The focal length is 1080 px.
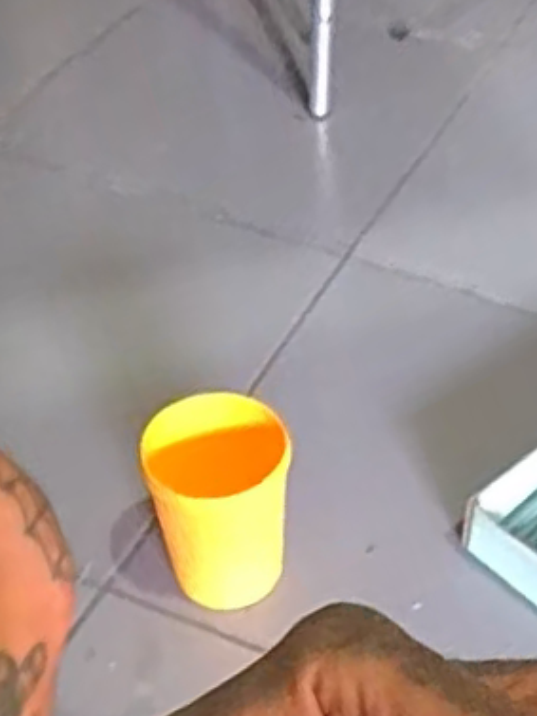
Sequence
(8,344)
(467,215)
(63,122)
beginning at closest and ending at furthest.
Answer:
(8,344) < (467,215) < (63,122)

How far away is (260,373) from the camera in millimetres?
867

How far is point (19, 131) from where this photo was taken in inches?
43.45

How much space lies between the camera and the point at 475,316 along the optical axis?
925mm

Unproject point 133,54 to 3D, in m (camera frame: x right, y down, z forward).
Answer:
(-0.132, -0.299, 1.181)

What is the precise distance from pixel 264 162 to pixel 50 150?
202 mm

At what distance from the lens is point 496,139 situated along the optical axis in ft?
3.589

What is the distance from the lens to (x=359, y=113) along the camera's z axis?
1108 mm

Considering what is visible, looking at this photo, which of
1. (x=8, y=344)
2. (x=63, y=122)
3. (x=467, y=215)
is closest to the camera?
(x=8, y=344)

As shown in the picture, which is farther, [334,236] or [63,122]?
[63,122]

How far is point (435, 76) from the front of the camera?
3.813 ft

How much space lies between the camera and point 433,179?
3.429ft

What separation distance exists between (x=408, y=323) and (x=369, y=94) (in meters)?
0.322

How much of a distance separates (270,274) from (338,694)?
788 millimetres

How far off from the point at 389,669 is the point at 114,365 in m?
0.728

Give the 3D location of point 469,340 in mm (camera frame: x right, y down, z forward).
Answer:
(168, -13, 901)

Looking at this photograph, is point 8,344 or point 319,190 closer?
point 8,344

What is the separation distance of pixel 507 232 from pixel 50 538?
59.4 cm

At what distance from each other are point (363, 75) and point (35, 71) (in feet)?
1.065

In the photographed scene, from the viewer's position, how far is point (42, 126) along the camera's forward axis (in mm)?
1110

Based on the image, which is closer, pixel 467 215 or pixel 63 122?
pixel 467 215

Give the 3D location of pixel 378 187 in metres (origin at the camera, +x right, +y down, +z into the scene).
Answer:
(0.103, -0.152, 1.027)

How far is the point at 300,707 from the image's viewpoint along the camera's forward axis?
6.89 inches
